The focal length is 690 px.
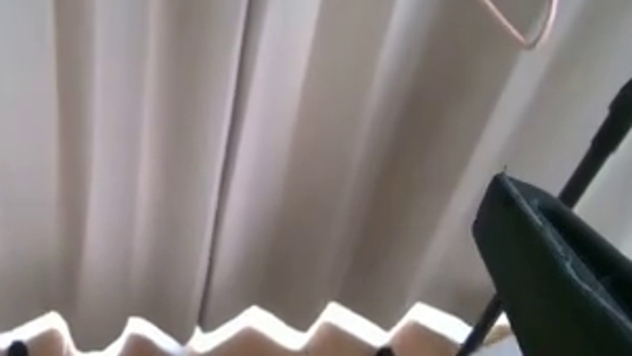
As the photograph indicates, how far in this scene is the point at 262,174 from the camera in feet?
3.713

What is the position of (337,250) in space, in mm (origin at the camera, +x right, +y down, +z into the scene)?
(36, 135, 1298)

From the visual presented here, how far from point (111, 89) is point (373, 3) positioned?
0.377 m

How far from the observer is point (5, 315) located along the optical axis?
1.271 m

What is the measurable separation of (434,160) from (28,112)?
652 mm

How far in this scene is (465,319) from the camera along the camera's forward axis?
152.5 centimetres

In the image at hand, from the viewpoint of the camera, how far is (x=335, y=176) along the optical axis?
115.2 cm

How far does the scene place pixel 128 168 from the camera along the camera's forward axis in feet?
3.561

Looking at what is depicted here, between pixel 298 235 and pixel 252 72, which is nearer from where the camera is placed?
pixel 252 72

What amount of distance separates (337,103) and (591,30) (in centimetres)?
36.5

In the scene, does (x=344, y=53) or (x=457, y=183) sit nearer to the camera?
(x=344, y=53)

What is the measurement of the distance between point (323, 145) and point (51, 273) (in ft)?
1.851

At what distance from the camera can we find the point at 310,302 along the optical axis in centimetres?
136.3

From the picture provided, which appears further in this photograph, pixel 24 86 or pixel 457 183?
pixel 457 183

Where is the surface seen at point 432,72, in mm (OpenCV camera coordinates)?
(165, -155, 1086)

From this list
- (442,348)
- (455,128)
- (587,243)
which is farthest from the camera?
(442,348)

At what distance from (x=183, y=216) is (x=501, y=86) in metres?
0.529

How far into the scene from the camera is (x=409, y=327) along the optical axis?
1568 millimetres

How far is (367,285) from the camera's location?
55.82 inches

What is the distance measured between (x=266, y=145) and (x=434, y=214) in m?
0.340

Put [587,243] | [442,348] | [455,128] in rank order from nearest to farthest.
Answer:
[587,243]
[455,128]
[442,348]

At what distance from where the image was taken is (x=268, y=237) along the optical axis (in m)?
1.274

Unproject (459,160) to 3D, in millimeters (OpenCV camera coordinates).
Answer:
(221, -26, 1163)
